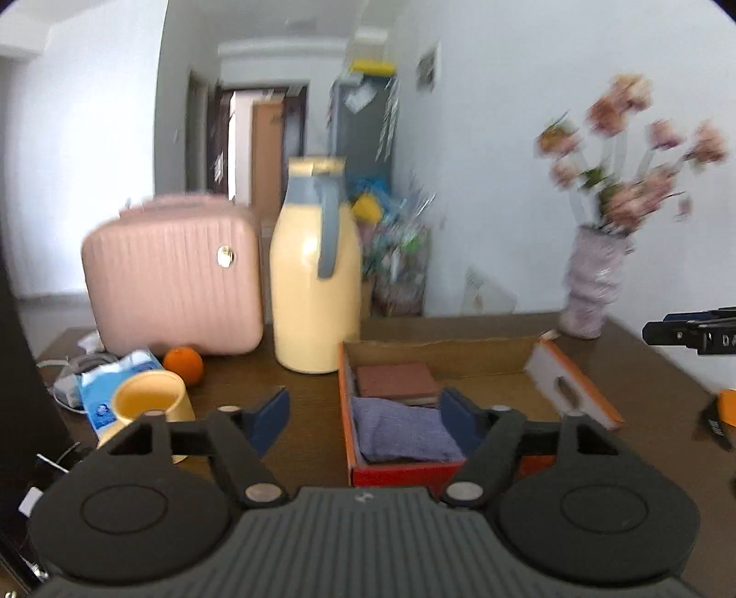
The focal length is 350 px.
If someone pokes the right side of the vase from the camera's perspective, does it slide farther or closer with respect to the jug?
closer
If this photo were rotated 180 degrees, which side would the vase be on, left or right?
left
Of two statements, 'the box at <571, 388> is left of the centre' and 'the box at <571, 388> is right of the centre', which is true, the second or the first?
the second
